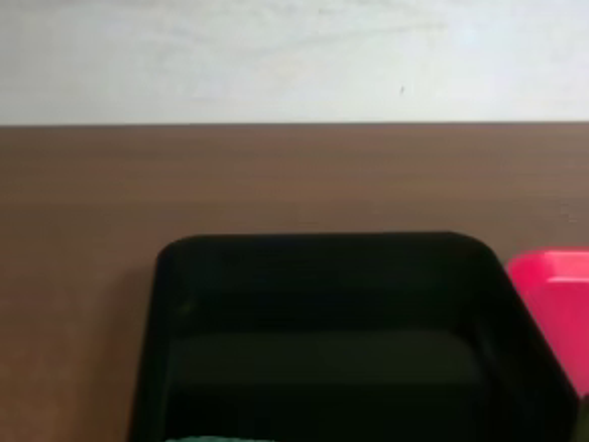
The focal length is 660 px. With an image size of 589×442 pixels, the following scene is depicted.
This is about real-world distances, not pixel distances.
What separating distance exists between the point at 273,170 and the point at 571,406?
31.0 cm

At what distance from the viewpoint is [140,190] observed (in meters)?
0.51

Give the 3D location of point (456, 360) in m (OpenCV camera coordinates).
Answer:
(0.086, 0.074, 0.356)

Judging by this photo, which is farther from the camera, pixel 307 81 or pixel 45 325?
pixel 307 81

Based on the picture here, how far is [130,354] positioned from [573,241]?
0.31 m

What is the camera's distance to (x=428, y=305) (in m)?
0.39

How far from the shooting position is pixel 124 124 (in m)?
0.62

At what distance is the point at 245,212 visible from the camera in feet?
1.58

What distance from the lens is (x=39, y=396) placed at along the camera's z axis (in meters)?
0.32

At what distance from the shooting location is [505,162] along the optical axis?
1.857 feet

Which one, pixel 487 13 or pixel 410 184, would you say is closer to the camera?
pixel 410 184

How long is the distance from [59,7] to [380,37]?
0.945ft

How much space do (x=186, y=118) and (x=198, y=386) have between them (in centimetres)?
34.8

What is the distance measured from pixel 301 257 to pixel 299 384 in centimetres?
7.6

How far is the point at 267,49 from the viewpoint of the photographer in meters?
0.59

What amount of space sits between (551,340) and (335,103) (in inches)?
12.85

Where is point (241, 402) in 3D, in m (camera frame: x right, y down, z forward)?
(-0.027, 0.089, 0.325)

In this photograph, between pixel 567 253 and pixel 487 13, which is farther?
pixel 487 13

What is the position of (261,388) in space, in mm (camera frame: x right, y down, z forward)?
(-17, 84, 333)

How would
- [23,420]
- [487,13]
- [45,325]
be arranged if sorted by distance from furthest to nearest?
[487,13]
[45,325]
[23,420]

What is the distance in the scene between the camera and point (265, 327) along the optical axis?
0.37 meters

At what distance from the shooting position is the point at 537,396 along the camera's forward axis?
12.50 inches

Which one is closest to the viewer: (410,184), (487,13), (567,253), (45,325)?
(45,325)
